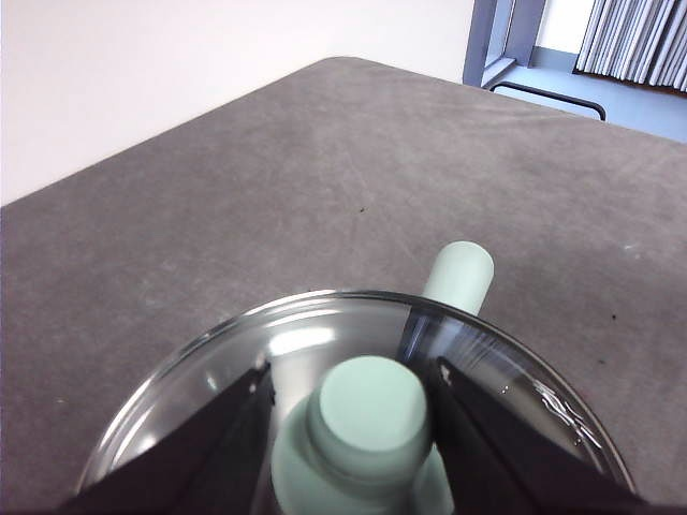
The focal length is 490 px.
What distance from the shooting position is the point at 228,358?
167mm

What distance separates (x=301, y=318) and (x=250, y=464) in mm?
79

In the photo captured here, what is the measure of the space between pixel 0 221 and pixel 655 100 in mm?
3079

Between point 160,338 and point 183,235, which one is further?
point 183,235

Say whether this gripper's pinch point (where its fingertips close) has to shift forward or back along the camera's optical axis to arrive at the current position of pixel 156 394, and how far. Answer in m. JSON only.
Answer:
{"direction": "forward", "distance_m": 0.030}

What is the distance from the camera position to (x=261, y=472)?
0.133 meters

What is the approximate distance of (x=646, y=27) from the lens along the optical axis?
258.6 cm

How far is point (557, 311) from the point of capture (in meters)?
0.398

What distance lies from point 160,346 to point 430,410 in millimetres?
292

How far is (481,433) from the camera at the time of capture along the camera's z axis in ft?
0.278

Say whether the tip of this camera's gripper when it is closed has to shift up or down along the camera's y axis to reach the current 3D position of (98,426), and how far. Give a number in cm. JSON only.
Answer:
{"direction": "down", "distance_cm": 7.6}

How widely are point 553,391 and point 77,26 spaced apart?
20.60 inches

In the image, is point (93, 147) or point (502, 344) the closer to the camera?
point (502, 344)

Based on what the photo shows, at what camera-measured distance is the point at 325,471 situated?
105mm

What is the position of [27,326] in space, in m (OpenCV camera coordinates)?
(-0.241, 0.051, 0.364)

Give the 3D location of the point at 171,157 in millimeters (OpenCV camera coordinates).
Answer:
(-203, -114, 553)

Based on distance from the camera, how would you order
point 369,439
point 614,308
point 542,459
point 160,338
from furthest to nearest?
point 614,308, point 160,338, point 369,439, point 542,459

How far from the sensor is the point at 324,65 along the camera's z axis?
2.552 feet

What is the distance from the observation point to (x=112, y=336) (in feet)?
1.180

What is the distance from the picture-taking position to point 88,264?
0.416 metres

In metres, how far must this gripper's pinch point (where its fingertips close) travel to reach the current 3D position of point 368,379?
0.012

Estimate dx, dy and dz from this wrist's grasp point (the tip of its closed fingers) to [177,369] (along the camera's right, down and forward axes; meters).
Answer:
(-0.057, 0.007, 0.036)

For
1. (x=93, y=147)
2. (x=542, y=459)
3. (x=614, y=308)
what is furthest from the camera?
(x=93, y=147)

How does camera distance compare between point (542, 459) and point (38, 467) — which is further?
point (38, 467)

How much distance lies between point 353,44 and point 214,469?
2.837 feet

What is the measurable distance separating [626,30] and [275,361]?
3164mm

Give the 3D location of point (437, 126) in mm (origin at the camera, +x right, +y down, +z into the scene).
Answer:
(112, -172, 636)
